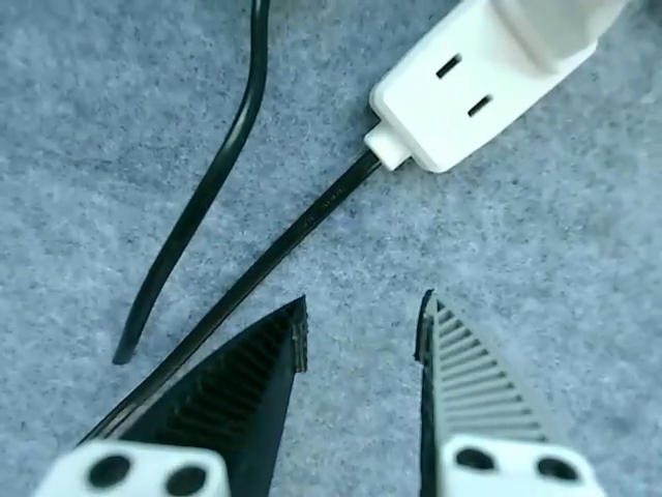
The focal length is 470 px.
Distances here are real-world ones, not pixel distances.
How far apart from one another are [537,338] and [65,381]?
151mm

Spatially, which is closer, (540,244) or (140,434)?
(140,434)

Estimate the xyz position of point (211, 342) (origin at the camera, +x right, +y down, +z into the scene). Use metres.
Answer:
(-0.038, 0.029, 0.148)

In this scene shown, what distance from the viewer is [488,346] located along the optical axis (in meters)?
0.10

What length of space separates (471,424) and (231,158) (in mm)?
72

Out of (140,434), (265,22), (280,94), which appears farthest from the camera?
(280,94)

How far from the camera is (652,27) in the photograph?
12.2 centimetres

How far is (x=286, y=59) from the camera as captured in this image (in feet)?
0.41

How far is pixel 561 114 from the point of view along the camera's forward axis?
12.8cm

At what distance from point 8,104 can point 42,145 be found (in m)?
0.01

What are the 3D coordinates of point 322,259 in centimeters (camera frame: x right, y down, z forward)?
(-0.3, 0.3, 14.0)

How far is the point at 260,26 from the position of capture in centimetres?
10.7

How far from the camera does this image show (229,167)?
0.10 metres

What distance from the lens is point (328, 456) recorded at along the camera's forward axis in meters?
0.16

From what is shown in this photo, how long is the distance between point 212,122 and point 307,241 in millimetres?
43

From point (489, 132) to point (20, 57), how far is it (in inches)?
4.92

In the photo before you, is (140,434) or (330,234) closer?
(140,434)

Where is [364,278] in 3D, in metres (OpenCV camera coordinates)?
(0.010, 0.009, 0.141)

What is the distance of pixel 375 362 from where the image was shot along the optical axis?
149 millimetres

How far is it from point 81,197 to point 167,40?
0.05 meters

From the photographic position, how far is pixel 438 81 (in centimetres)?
10.8

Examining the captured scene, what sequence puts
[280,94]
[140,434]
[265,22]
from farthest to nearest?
[280,94]
[265,22]
[140,434]

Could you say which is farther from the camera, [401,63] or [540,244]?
[540,244]
